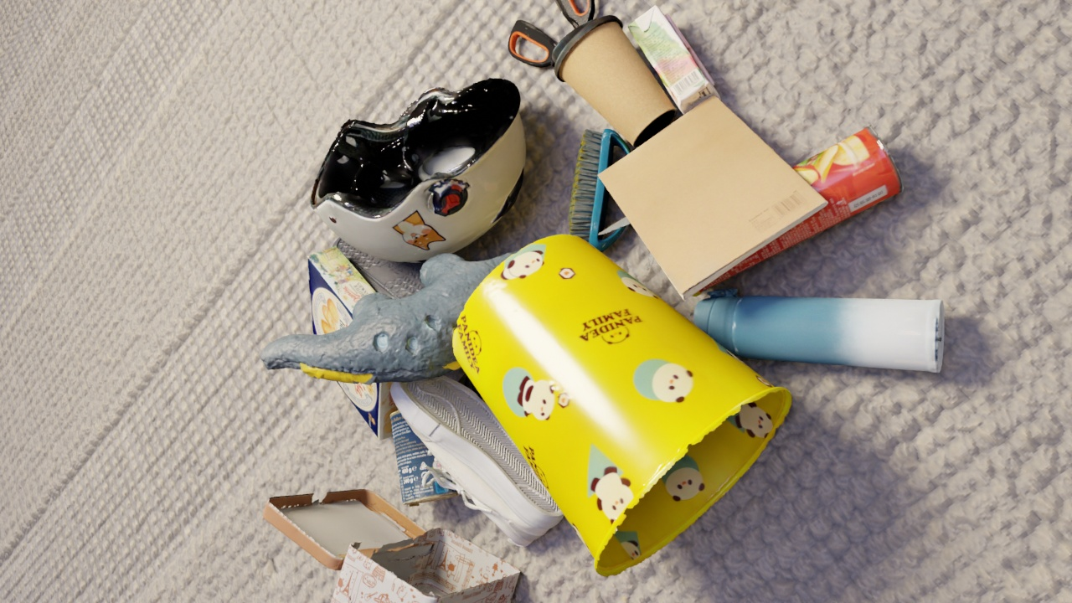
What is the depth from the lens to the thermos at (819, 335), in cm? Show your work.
Opposite edges: (693, 321), (945, 332)
Real span across the view ~ 23.6 cm
Apparent span = sqrt((945 - 693)**2 + (332 - 321)**2) = 252 px
Focal length ~ 770 px
Distance from the camera = focal length * real span / apparent span = 770 * 23.6 / 252 = 72.1 cm
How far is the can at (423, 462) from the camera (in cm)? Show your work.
Opposite edges: (397, 411), (412, 505)
Real span across the view ~ 11.5 cm
Apparent span = sqrt((412 - 397)**2 + (505 - 411)**2) = 95 px
Distance from the camera = focal length * real span / apparent span = 770 * 11.5 / 95 = 93.2 cm
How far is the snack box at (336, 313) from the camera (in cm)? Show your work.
Opposite edges: (337, 247), (366, 422)
Real span across the view ~ 22.4 cm
Apparent span = sqrt((366 - 337)**2 + (422 - 247)**2) = 177 px
Distance from the camera = focal length * real span / apparent span = 770 * 22.4 / 177 = 97.4 cm
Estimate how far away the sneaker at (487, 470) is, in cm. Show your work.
Opposite edges: (420, 380), (536, 539)
Real span across the view ~ 22.3 cm
Apparent span = sqrt((536 - 420)**2 + (539 - 380)**2) = 197 px
Distance from the camera = focal length * real span / apparent span = 770 * 22.3 / 197 = 87.2 cm
